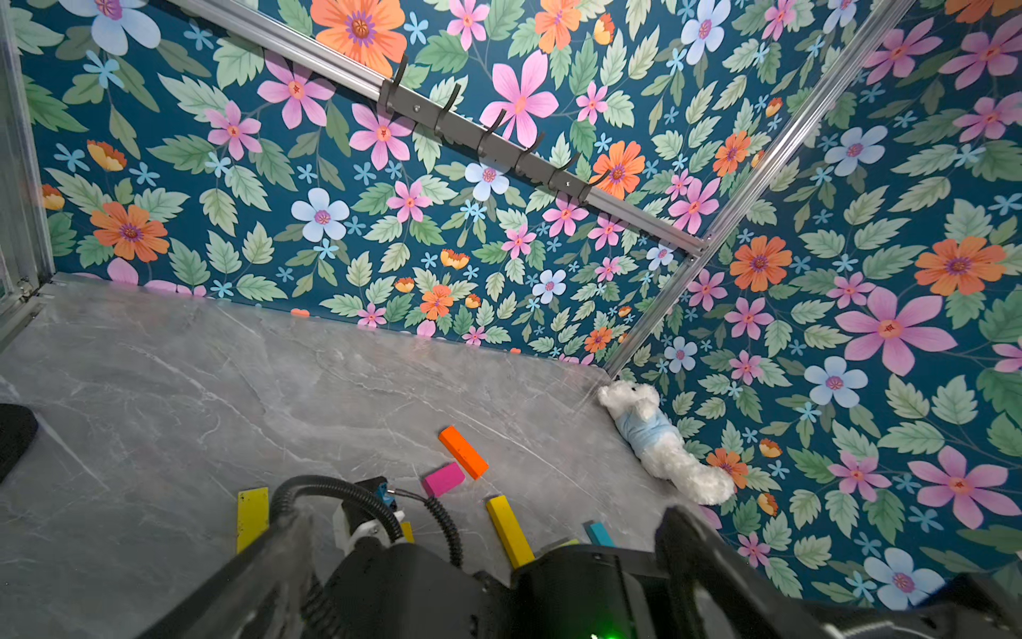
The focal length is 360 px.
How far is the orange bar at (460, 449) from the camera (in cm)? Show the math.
Physical size ≈ 9.0 cm
Opposite edges: (443, 430), (483, 474)
Size in the image = √((483 − 443)² + (474 − 430)²) = 59 px
Distance = focal length × physical size ÷ size in the image = 360 × 9.0 ÷ 59 = 54.9 cm
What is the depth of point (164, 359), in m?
0.482
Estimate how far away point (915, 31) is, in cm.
62.7
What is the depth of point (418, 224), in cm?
65.0
